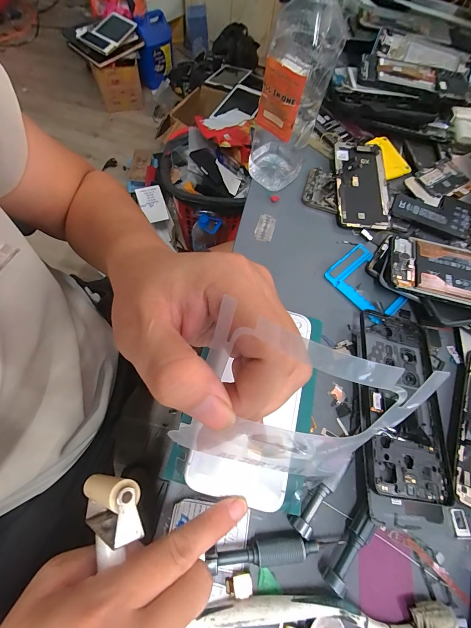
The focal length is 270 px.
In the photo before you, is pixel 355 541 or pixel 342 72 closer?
pixel 355 541

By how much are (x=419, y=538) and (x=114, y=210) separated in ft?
1.26

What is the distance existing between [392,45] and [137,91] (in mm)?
1486

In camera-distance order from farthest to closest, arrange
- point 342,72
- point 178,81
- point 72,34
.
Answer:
point 178,81 → point 72,34 → point 342,72

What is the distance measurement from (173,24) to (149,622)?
2.65 m

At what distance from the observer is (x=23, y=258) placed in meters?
0.22

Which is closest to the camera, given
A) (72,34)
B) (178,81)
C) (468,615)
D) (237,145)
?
(468,615)

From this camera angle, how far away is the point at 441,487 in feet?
0.74

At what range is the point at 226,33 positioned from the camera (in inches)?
63.87

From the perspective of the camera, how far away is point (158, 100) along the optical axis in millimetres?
1516

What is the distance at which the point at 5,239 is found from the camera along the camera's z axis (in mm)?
200

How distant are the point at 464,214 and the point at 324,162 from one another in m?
0.19

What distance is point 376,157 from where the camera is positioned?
1.218 ft

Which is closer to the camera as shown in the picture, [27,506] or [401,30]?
[27,506]

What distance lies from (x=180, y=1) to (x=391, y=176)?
2218 mm

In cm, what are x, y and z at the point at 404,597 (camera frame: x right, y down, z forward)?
(12.8, 21.4, 20.6)

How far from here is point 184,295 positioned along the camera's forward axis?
12.9 cm

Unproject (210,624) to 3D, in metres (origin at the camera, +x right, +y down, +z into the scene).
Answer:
(-0.017, 0.210, 0.184)

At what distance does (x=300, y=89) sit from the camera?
24.9cm

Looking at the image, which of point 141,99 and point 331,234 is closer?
point 331,234

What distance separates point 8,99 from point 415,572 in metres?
0.50

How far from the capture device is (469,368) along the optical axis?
0.27 meters

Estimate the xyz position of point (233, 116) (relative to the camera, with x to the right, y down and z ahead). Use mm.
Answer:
(-6, -682, 944)
